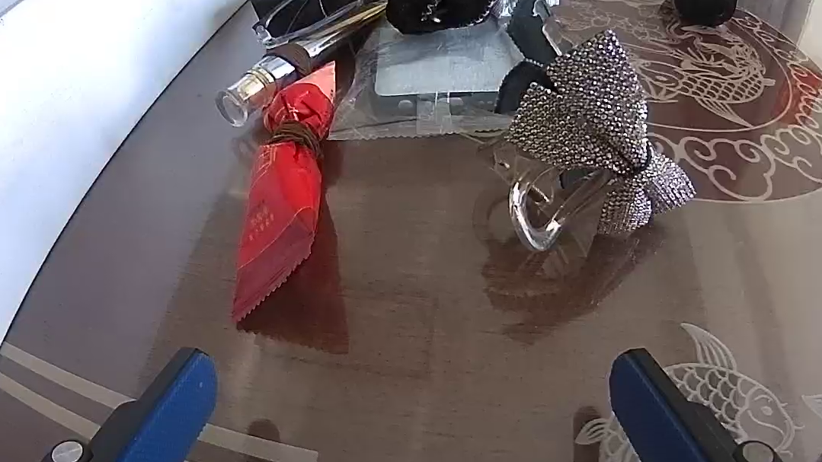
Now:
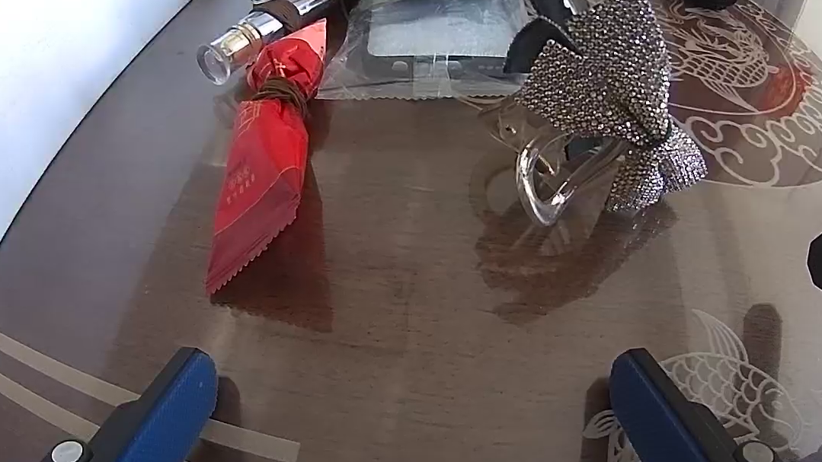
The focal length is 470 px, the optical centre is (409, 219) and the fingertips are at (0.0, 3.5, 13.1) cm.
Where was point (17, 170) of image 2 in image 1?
[48, 211]
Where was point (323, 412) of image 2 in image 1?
[339, 426]
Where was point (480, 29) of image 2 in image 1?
[479, 65]
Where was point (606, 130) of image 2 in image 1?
[589, 162]
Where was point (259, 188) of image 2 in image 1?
[277, 226]
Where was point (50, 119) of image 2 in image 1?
[78, 162]
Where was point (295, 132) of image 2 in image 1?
[309, 174]
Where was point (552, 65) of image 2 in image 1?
[536, 106]
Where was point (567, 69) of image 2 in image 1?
[549, 109]
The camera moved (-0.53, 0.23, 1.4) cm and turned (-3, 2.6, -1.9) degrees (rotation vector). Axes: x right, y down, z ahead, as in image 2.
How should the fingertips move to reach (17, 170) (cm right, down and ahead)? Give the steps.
Same point in image 1: (48, 211)
Lens distortion: too large to triangulate
Estimated depth ≈ 14.9 cm
Right of the camera ≈ -16.9 cm
Down from the camera ≈ -2.1 cm
From the fingertips = (right, down, depth) − fingertips = (-16.9, -2.1, 14.9) − (0.0, 3.5, 13.1) = (-16.9, -5.6, 1.8) cm
Between the fingers? no
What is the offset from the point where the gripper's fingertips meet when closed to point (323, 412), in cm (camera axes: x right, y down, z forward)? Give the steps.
Same point in image 1: (339, 426)
Lens distortion: too large to triangulate
Estimated depth ≈ 11.1 cm
Right of the camera ≈ -2.2 cm
Down from the camera ≈ 4.9 cm
From the fingertips = (right, down, depth) − fingertips = (-2.2, 4.9, 11.1) − (0.0, 3.5, 13.1) = (-2.2, 1.4, -2.0) cm
Between the fingers? maybe
